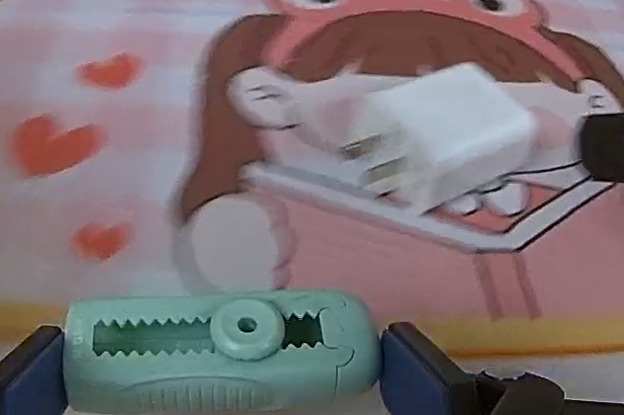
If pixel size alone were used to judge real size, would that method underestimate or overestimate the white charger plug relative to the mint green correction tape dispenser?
Underestimate.
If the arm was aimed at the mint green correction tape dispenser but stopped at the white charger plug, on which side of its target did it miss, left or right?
Right.
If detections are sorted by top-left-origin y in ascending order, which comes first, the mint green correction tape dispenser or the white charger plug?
The white charger plug.
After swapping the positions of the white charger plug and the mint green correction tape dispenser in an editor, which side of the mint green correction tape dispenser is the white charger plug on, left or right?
Left.
